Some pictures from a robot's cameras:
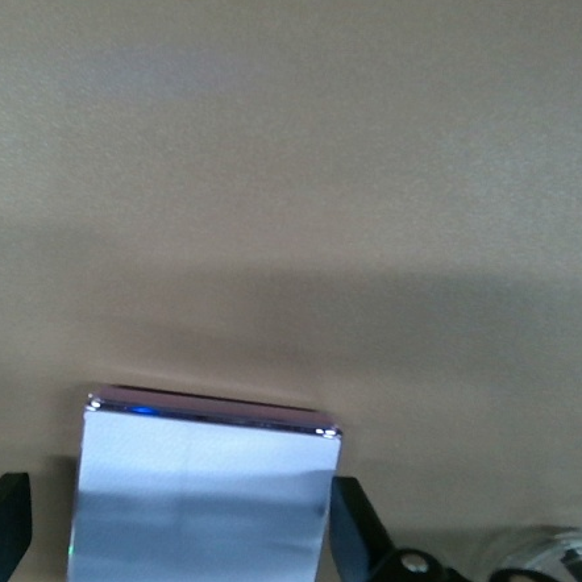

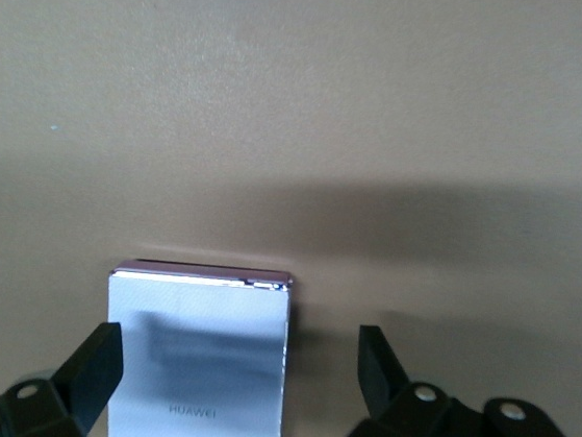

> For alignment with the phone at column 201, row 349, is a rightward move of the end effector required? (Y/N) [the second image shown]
N
